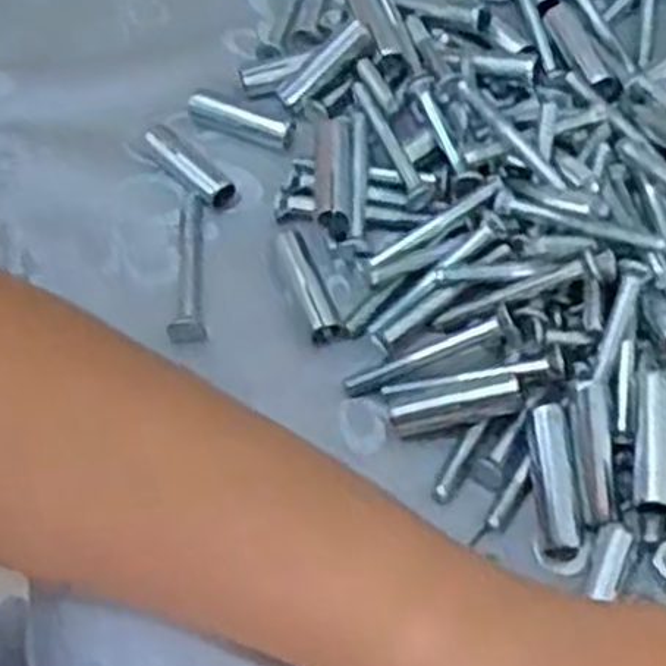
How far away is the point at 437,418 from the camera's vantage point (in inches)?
12.81

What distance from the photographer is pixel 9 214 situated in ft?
1.247

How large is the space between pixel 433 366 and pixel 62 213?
0.143 meters

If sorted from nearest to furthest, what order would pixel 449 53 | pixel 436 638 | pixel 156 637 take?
pixel 436 638, pixel 156 637, pixel 449 53

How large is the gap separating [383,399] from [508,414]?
0.125 feet

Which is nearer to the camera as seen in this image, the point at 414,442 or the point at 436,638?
the point at 436,638

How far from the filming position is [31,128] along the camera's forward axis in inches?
15.71

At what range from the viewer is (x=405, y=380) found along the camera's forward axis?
1.093 feet

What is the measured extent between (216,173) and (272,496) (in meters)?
0.154

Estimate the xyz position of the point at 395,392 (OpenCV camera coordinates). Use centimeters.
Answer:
(1.9, 1.8, 33.3)

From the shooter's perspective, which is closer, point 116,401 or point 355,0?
point 116,401

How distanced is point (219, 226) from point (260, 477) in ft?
0.436

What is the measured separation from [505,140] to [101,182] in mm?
142

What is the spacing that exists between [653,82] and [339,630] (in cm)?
23.4

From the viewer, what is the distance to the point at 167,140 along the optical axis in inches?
15.06

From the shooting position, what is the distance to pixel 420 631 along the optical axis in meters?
0.230

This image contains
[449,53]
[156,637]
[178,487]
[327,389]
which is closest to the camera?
[178,487]

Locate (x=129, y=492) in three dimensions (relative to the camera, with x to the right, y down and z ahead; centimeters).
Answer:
(-5.0, 3.9, 27.6)

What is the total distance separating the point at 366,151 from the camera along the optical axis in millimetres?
373

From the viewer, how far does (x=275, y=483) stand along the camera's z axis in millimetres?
261

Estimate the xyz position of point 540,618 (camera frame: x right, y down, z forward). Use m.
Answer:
(0.042, 0.057, 0.228)

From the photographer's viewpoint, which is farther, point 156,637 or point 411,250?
point 411,250

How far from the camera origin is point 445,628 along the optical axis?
227 mm
